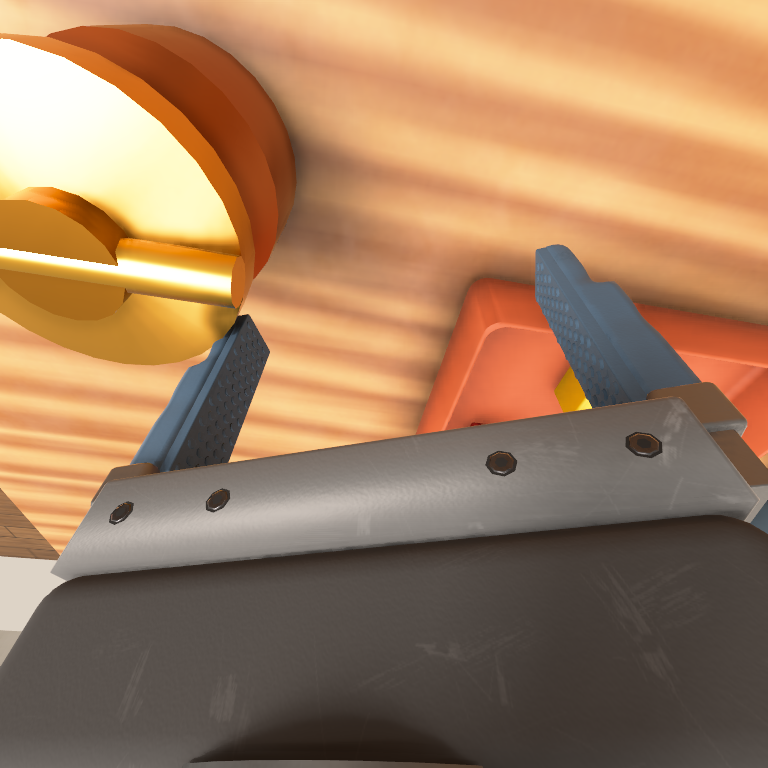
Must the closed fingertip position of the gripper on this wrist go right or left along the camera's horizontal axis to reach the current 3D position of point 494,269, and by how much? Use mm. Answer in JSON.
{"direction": "right", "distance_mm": 62}

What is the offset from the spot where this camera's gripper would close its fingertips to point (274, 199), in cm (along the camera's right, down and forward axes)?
(-4.5, -4.3, 0.5)

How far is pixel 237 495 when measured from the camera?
7.1cm

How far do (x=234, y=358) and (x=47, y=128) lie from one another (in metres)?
0.075

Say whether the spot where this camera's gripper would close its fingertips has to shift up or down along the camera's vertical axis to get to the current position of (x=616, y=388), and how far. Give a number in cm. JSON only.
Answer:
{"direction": "down", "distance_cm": 3.1}

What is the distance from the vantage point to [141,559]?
0.066 m

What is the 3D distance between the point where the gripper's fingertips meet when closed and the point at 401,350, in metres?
0.115

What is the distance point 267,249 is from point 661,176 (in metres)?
0.192

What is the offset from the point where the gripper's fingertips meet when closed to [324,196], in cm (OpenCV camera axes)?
(-3.2, -6.5, 4.7)

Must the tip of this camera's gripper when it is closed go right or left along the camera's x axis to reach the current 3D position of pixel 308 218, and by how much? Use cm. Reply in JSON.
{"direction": "left", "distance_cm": 4.2}

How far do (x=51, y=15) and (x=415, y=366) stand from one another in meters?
0.236

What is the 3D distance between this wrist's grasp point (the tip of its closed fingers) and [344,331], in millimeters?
108

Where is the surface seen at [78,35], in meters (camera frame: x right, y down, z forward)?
(-0.095, -0.108, 0.122)

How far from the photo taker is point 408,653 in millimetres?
46

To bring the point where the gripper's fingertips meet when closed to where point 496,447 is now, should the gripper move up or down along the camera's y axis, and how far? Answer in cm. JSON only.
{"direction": "down", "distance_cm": 4.1}

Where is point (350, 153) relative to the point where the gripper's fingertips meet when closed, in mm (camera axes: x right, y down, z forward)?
(-18, -79, 34)

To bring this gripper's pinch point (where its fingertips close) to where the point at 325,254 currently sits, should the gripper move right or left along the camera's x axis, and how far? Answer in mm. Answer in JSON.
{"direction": "left", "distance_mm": 35}

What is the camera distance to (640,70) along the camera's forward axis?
16.4cm

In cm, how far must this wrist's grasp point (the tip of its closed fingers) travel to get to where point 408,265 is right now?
8.2

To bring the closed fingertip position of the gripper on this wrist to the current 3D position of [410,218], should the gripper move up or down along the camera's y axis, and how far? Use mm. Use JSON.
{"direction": "up", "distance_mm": 57}
